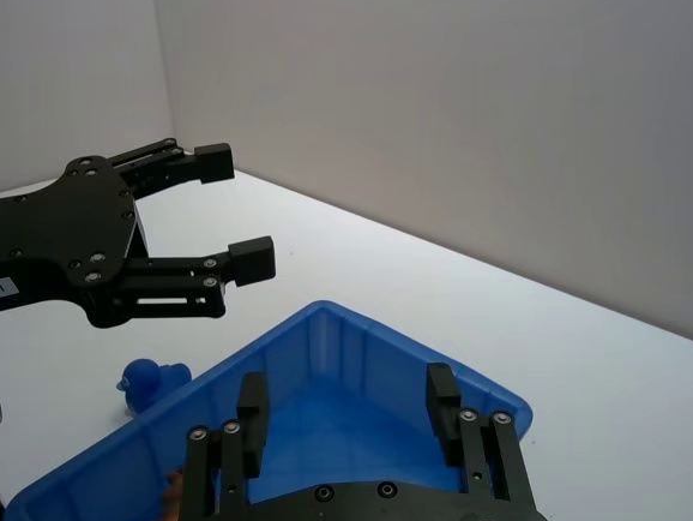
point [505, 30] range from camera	47.1 cm
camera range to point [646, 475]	33.7 cm
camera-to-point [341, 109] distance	63.6 cm
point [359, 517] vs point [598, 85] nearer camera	point [359, 517]
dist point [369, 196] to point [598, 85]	30.9 cm
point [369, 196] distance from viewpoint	66.4 cm
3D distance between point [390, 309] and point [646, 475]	25.3 cm
